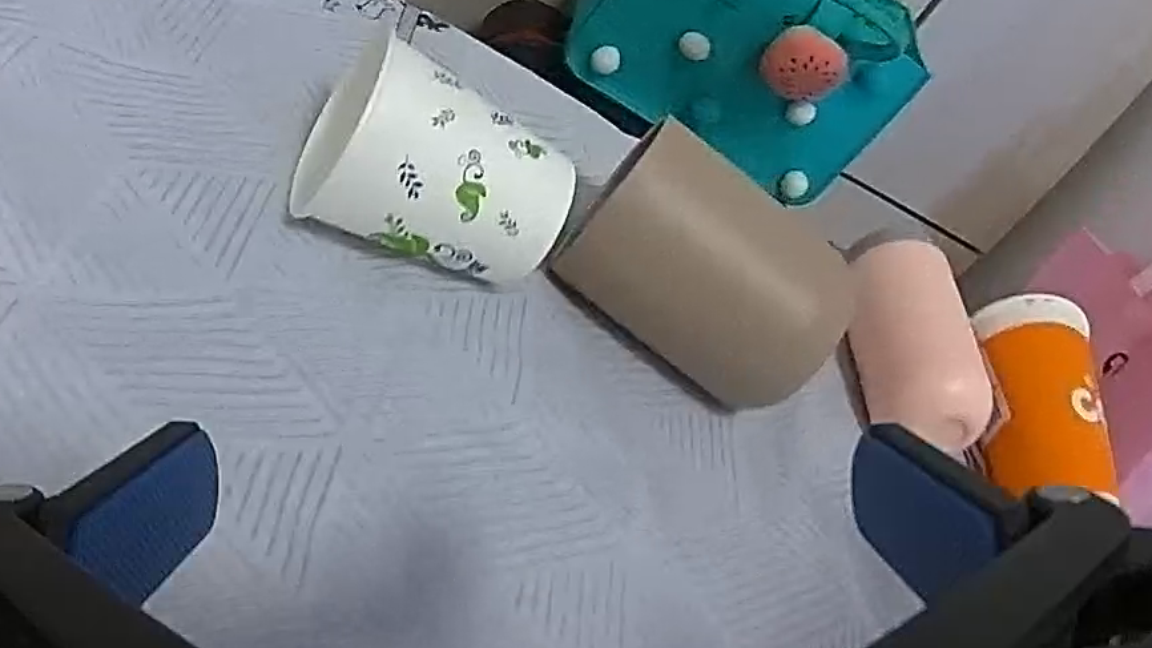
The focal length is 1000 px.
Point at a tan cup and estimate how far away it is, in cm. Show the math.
Pixel: (707, 285)
Opposite edges: (650, 358), (773, 201)
Size in pixels = sqrt((773 - 650)^2 + (358 - 201)^2) = 199 px
Real size ≈ 7.7 cm
Distance from the camera = focal length * real size / size in pixels = 1000 * 7.7 / 199 = 38.7 cm
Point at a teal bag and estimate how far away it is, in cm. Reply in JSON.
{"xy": [746, 59], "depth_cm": 86.2}
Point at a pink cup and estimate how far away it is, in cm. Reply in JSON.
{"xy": [919, 338], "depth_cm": 44.0}
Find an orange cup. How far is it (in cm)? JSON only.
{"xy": [1046, 398], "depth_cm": 46.1}
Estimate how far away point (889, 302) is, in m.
0.463
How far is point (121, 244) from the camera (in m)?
0.281
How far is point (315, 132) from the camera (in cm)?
35.7
